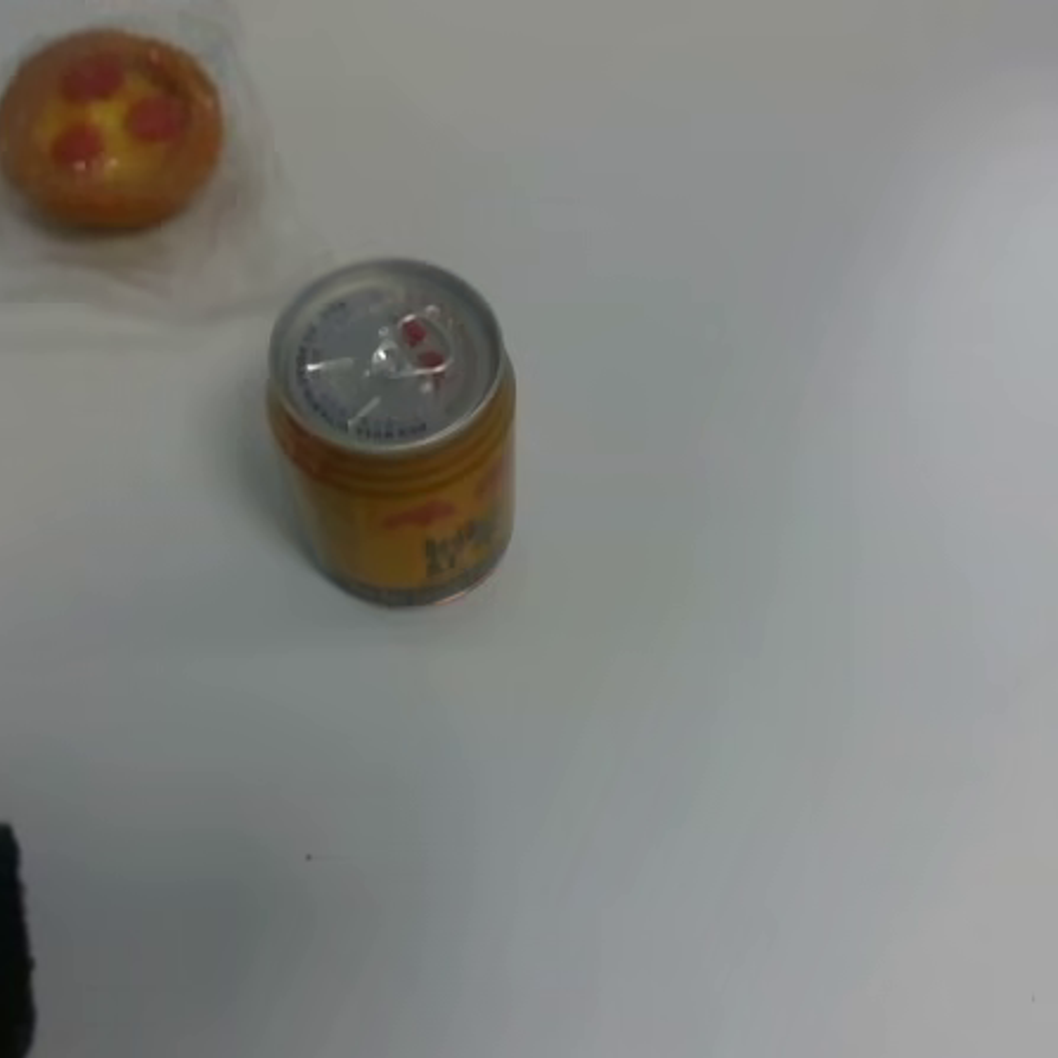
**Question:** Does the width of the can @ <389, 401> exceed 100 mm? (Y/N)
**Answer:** N

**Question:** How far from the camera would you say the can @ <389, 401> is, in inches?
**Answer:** It's 14.1 in away.

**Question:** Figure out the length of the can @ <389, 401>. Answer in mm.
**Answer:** Around 100 mm long.

